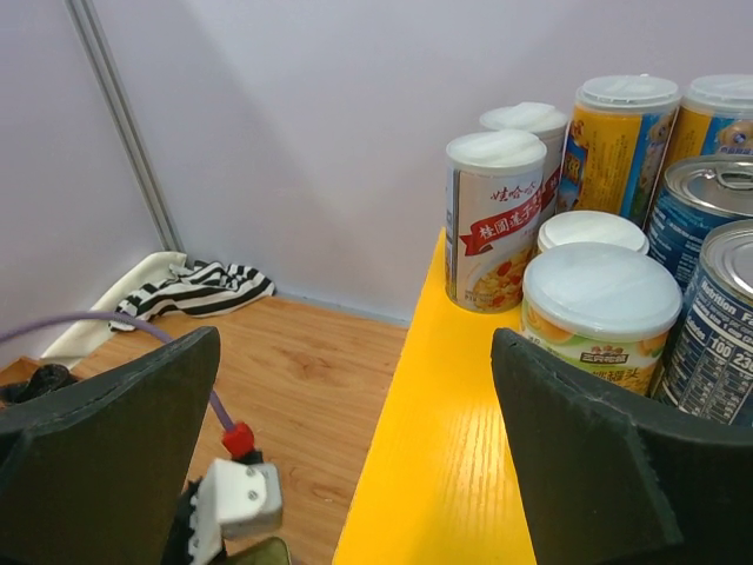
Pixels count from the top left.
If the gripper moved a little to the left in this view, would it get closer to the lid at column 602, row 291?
no

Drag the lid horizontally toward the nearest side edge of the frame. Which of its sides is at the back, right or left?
left

